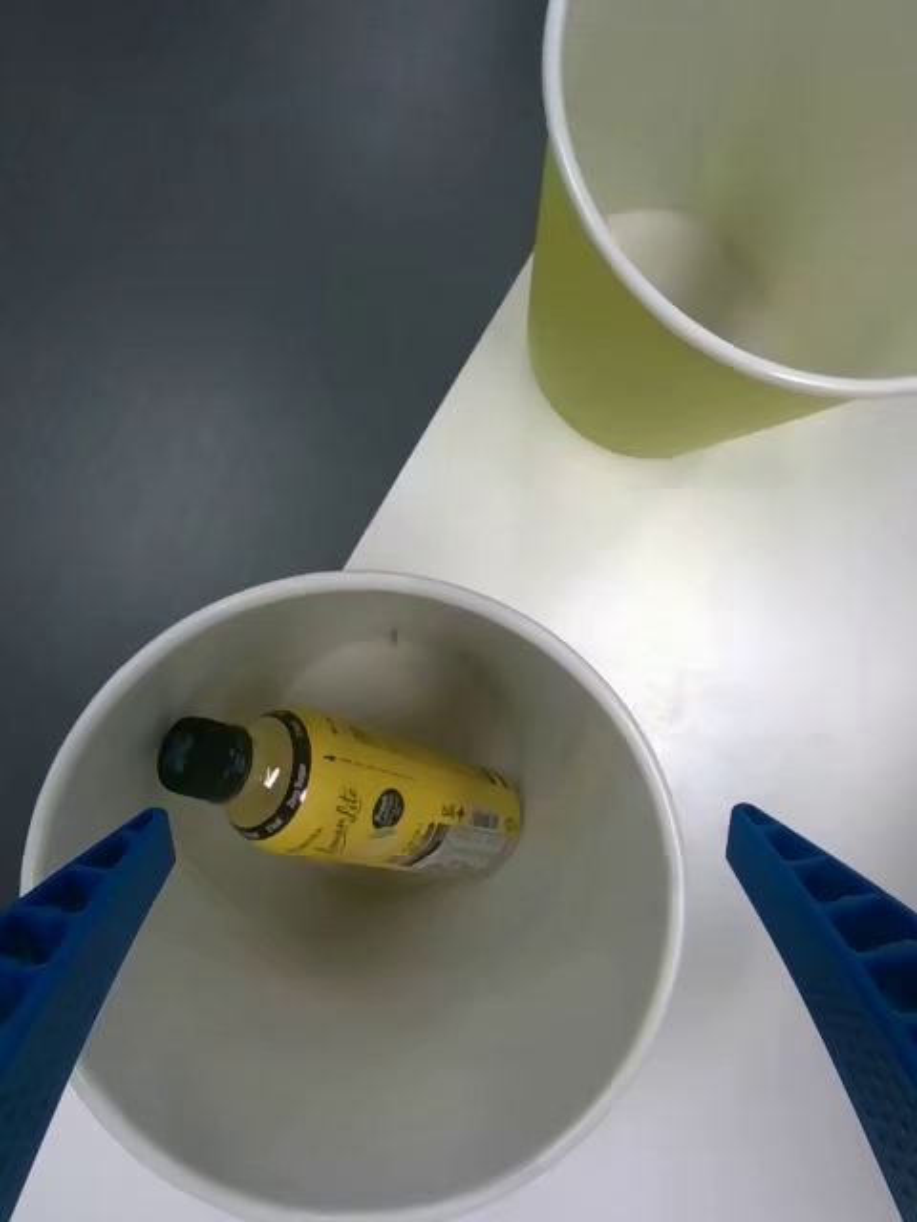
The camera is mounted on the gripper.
(1) I need the actual distance from the gray bin at (631,991) to the plastic bottle at (356,802), not the on-screen one. Answer in meters.
Solution: Around 0.130 m.
(2) How wide should I open the fingers to get around the plastic bottle, in meters?
Solution: Around 0.061 m.
(3) Is the gray bin nearer to the camera than the plastic bottle, or the other way round?
Solution: The gray bin.
